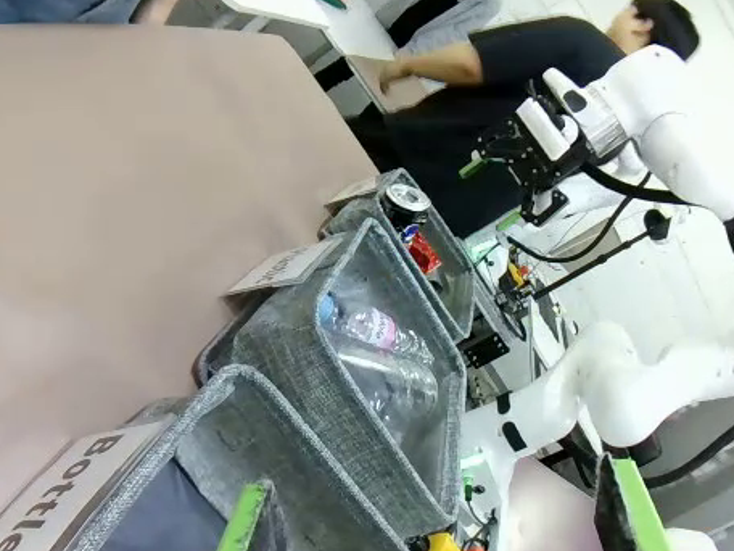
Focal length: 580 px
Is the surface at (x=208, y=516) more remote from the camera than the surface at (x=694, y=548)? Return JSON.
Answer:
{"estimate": true}
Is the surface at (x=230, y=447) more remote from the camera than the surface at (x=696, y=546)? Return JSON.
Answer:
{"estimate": true}
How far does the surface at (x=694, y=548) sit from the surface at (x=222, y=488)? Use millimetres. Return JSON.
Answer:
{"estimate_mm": 367}
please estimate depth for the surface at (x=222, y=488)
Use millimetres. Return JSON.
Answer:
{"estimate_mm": 401}
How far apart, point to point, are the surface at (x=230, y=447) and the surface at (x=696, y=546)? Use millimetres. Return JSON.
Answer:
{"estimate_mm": 354}
